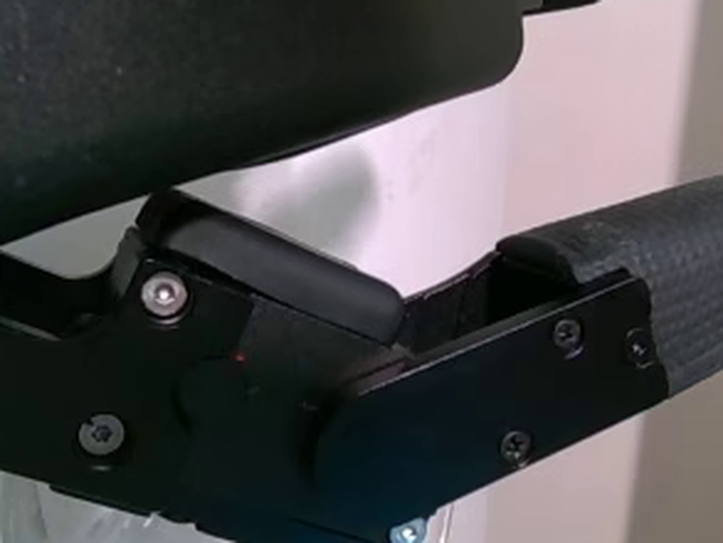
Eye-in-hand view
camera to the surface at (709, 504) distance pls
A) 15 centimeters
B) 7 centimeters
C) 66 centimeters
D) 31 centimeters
C) 66 centimeters
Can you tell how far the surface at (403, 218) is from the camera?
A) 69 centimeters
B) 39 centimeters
B) 39 centimeters
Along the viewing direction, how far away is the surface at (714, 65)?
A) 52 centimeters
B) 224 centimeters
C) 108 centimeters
A) 52 centimeters
